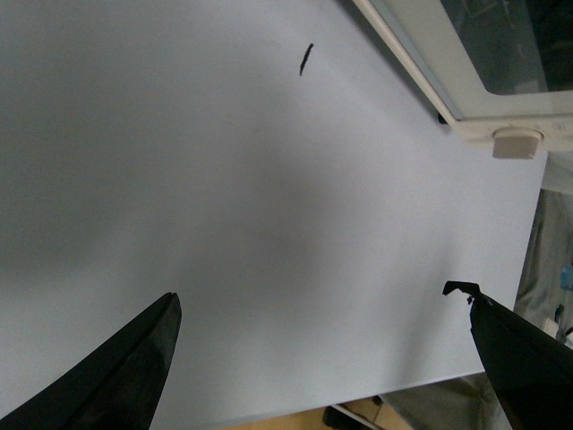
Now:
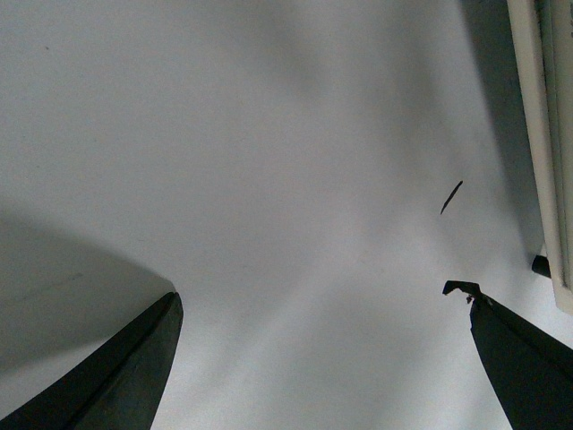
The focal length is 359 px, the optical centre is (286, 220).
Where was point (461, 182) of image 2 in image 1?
[311, 44]
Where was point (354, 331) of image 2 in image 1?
[246, 184]
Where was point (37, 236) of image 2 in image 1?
out of view
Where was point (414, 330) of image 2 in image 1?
[315, 182]
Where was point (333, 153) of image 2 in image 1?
[157, 32]
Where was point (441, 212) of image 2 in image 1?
[301, 74]
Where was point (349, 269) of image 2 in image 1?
[218, 130]
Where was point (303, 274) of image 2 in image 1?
[172, 137]
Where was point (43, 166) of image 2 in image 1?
out of view
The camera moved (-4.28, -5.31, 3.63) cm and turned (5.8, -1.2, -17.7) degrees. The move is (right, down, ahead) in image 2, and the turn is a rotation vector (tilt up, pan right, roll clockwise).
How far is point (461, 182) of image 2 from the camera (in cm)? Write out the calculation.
Same point in image 1: (311, 44)
Lens distortion: small
Corrected for the turn = (311, 44) rotated by (-5.8, 1.2, 17.7) degrees = (362, 102)
Shift in x = 362 - 461 = -99 px
Pixels from centre = 362 - 286 = 76 px
Depth = (focal length · move right - pixels from centre · move ahead) / shift = (359 · (-4.28) - 76 · 3.63) / (-99) = (-1536.52 - 275.88) / (-99) = -1812.4 / (-99) = 18.3 cm
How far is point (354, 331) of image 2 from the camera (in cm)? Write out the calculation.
Same point in image 1: (246, 184)
Lens distortion: small
Corrected for the turn = (246, 184) rotated by (-5.8, 1.2, 17.7) degrees = (261, 211)
Shift in y = 211 - 331 = -120 px
Pixels from centre = 211 - 220 = -9 px
Depth = (focal length · move down - pixels from centre · move ahead) / shift = (359 · (-5.31) - (-9) · 3.63) / (-120) = (-1906.29 - (-32.67)) / (-120) = -1873.62 / (-120) = 15.6 cm
